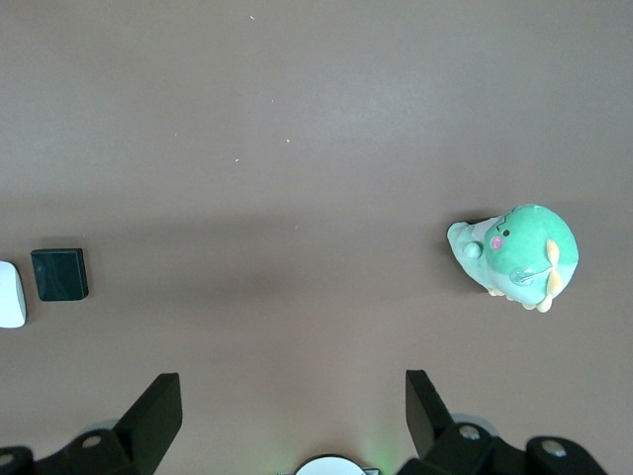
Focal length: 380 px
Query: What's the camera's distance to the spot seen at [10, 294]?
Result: Looks like 60.8 cm.
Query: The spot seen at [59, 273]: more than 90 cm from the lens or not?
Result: No
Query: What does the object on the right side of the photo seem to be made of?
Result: It seems to be made of soft, plush fabric.
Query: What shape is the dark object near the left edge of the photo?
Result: It looks roughly square, with slightly rounded corners.
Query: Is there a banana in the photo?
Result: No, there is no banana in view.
